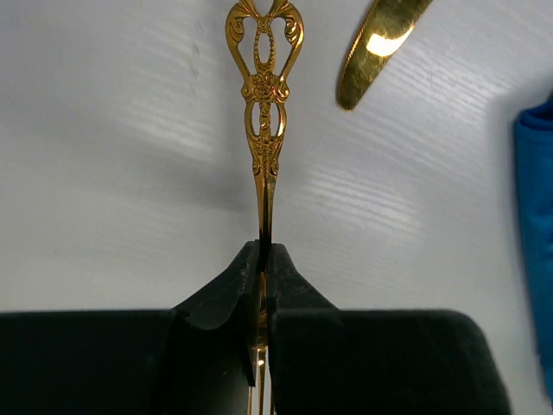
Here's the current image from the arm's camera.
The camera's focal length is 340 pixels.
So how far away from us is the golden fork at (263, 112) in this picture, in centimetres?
13.1 cm
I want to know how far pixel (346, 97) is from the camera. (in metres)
0.140 m
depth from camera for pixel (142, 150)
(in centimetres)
14.8 cm
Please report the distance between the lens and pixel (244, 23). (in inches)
5.0 in
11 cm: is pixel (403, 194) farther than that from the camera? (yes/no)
yes
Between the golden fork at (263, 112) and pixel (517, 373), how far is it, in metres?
0.257 m
